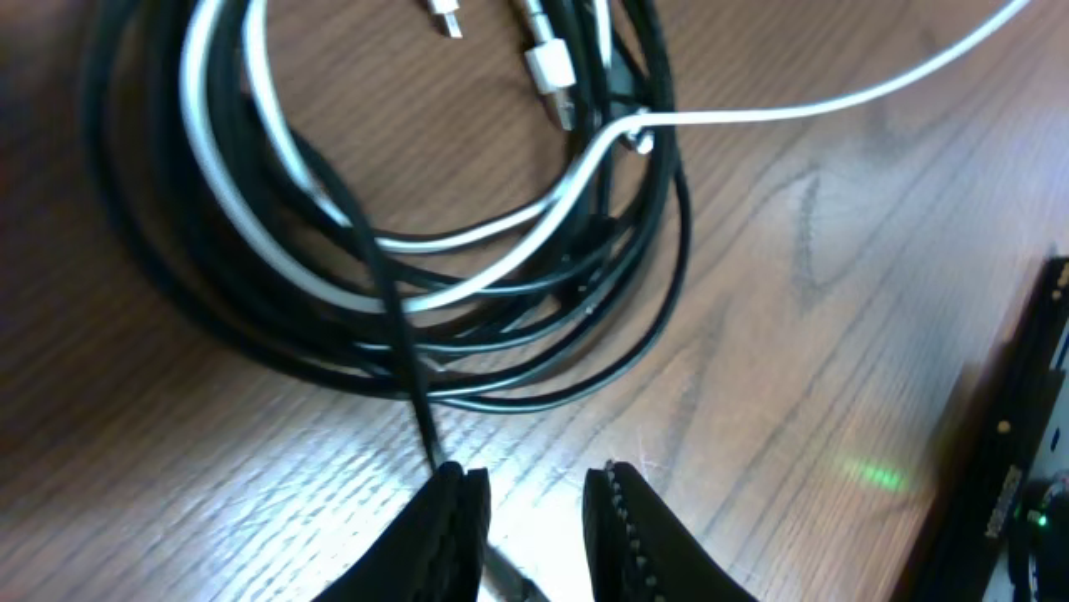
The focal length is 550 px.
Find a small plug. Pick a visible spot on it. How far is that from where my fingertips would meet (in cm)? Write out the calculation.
Where the fingertips would meet: at (533, 494), depth ≈ 9.5 cm
Small plug: at (547, 57), depth ≈ 16.2 cm
Ahead = object depth - fingertip depth = 16.2 - 9.5 = 6.7 cm
Right of the fingertips ≈ 0.3 cm
Down from the fingertips ≈ -10.7 cm
Total distance = √(ahead² + right² + down²) = √(6.7² + 0.3² + (-10.7)²) = 12.6 cm
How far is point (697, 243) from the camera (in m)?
0.202
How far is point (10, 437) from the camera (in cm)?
10.8
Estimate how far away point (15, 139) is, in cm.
10.8
